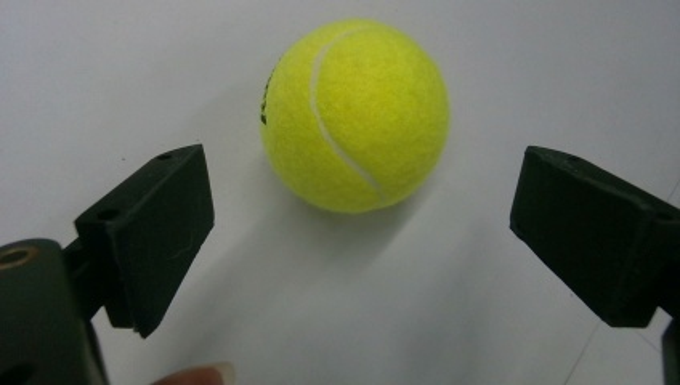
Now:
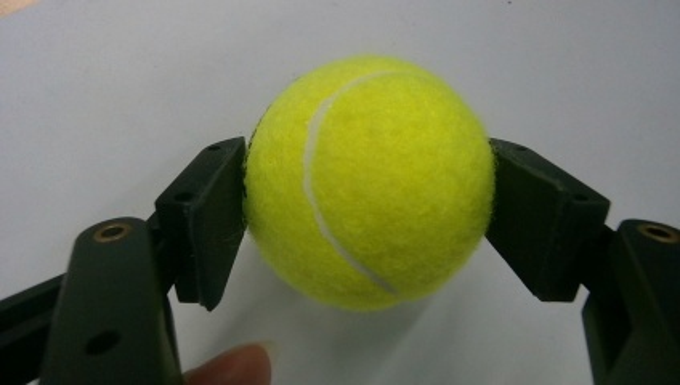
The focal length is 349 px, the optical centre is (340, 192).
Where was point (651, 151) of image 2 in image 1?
[630, 114]
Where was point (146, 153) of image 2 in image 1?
[172, 95]
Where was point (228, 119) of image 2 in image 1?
[246, 69]
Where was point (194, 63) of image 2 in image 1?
[215, 18]
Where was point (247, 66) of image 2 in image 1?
[264, 23]
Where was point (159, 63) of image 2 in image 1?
[182, 17]
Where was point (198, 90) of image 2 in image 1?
[218, 43]
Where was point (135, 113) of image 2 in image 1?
[161, 60]
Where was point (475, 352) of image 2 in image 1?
[467, 277]
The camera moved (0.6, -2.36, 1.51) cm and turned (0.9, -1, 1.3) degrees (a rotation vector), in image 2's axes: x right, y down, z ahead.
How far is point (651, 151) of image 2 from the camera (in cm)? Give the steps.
Match in image 1: (630, 114)
Lens distortion: small
Without the rotation = (630, 114) rotated by (-0.9, 1, -1.3) degrees = (638, 112)
Shift in y = 112 − 151 = -39 px
Pixels from centre = 112 − 192 = -80 px
Depth = (focal length × move down − pixels from centre × move ahead) / shift = (349 × (-2.36) − (-80) × 1.51) / (-39) = (-823.64 − (-120.8)) / (-39) = -702.84 / (-39) = 18.0 cm
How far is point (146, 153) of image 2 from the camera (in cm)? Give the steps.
Match in image 1: (172, 95)
Lens distortion: small
Without the rotation = (172, 95) rotated by (-0.9, 1, -1.3) degrees = (178, 105)
Shift in y = 105 − 153 = -48 px
Pixels from centre = 105 − 192 = -87 px
Depth = (focal length × move down − pixels from centre × move ahead) / shift = (349 × (-2.36) − (-87) × 1.51) / (-48) = (-823.64 − (-131.37)) / (-48) = -692.27 / (-48) = 14.4 cm
